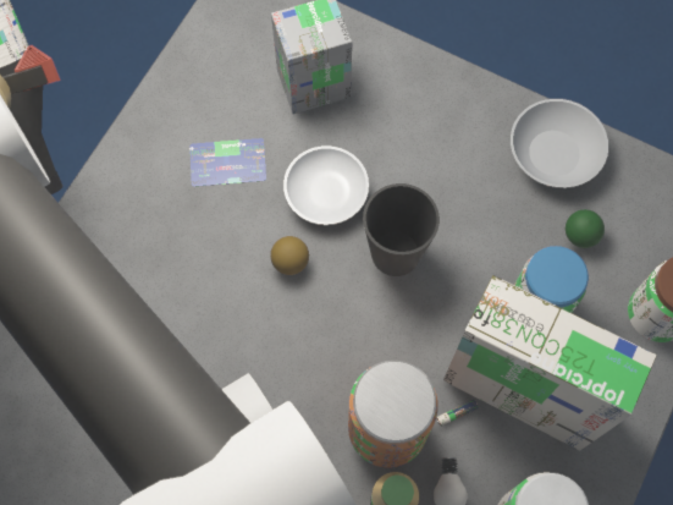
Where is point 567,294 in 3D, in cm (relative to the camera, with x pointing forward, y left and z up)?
(101.3, -23.0, -4.1)

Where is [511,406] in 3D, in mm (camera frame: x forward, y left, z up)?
(1046, -179, -158)

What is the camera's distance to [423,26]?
85.92 inches

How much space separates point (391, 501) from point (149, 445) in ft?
1.273

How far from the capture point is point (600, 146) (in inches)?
45.56

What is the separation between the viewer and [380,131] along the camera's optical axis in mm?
1190

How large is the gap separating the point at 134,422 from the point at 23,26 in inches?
69.51

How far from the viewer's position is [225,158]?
1.177 meters

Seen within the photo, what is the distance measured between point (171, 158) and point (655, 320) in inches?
22.23

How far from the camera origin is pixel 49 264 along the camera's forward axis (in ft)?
2.205

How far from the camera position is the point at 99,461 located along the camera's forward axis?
106.1 cm

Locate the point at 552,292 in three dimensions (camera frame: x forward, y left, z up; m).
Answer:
(1.013, -0.215, -0.040)

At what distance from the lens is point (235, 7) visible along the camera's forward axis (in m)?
1.247

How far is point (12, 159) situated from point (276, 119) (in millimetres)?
488

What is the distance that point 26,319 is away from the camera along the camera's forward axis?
2.178 feet

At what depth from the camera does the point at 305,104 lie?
3.885 feet
